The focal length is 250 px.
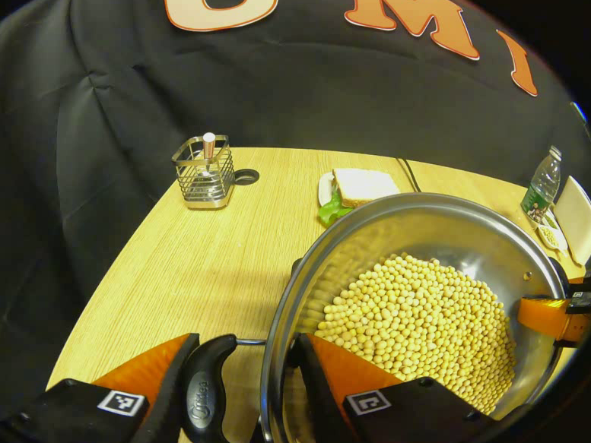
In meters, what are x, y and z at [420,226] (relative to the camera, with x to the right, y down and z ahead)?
(0.116, 0.004, 0.206)

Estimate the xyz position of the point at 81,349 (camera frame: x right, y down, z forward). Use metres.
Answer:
(-0.229, 0.165, 0.157)

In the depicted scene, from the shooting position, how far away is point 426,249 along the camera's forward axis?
0.219 meters

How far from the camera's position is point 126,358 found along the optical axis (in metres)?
0.168

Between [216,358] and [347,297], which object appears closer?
[216,358]

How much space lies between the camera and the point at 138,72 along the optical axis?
1.390ft

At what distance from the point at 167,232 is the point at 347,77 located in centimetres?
49.8

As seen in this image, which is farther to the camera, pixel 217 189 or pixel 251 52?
pixel 251 52

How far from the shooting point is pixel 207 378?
85 mm

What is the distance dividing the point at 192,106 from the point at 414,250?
595 mm

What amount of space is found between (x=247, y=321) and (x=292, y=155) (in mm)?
412

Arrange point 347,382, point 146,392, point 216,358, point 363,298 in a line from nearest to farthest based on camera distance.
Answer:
point 146,392
point 347,382
point 216,358
point 363,298

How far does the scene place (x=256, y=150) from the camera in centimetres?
54.7

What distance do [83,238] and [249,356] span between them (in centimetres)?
54.5

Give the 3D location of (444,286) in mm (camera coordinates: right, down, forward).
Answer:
(144, 65, 192)

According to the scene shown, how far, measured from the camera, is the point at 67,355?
143 mm

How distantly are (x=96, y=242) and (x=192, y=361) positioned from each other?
593mm

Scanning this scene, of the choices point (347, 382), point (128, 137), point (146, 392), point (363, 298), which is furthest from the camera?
point (128, 137)

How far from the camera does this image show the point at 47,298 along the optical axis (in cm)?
32.0

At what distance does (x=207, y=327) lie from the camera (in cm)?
21.6

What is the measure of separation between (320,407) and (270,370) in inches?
1.35

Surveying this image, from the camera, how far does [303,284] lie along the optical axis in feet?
0.430

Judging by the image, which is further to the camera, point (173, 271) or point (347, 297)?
point (173, 271)
